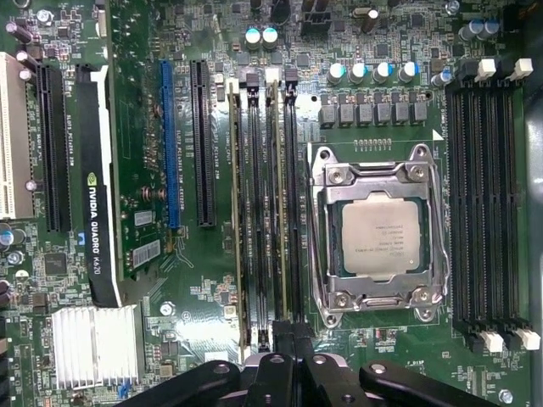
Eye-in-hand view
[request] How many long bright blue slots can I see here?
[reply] Just one
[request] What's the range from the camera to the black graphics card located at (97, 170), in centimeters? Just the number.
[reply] 11.9
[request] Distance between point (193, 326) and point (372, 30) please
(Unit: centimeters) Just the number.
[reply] 19.7
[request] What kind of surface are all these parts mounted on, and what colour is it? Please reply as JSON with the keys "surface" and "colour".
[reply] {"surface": "computer motherboard", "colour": "green"}
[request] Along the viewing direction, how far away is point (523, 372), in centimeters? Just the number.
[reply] 19.7
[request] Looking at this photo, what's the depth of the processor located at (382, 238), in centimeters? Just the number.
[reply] 18.5
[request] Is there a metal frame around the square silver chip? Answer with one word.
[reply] Yes
